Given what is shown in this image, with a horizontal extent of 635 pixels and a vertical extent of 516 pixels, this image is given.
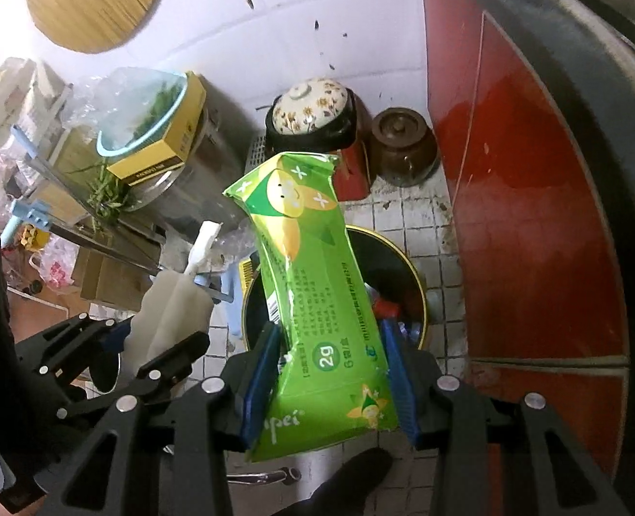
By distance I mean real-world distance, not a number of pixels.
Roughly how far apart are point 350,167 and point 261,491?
1.062 m

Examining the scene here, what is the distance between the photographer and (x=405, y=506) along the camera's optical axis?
2.022ft

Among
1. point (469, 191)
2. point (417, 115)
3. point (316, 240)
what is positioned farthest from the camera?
point (417, 115)

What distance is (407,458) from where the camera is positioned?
0.671 m

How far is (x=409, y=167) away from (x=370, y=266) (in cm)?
45.9

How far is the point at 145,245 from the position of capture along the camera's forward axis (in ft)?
3.604

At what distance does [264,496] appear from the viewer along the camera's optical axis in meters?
0.736

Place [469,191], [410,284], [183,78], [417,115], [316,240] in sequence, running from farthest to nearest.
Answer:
[417,115], [183,78], [469,191], [410,284], [316,240]

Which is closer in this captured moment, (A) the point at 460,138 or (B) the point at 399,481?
(A) the point at 460,138

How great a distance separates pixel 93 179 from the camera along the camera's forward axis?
700mm

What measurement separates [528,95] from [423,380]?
11.28 inches

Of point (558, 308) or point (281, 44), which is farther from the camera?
point (281, 44)

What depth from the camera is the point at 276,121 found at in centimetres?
75.9

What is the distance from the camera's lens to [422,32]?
0.596 metres

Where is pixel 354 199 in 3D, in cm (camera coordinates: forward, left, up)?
(96.1, -12.2, 19.1)

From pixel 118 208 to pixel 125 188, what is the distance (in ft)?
0.202

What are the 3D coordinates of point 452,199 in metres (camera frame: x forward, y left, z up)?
(0.711, -0.353, 0.154)

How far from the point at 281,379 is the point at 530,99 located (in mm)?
308

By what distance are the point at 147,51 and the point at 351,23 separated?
604 millimetres

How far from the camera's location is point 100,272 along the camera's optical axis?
965mm

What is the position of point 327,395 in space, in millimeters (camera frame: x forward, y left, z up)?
(92, -3, -46)

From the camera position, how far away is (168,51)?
644 millimetres

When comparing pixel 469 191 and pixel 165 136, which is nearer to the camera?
pixel 469 191
